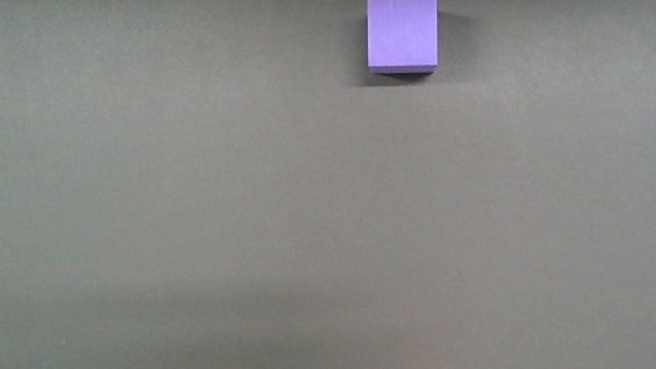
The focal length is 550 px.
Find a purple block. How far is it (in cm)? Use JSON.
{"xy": [403, 45], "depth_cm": 47.6}
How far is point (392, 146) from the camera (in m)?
0.545
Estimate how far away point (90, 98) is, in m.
0.548
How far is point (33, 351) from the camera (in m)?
0.589
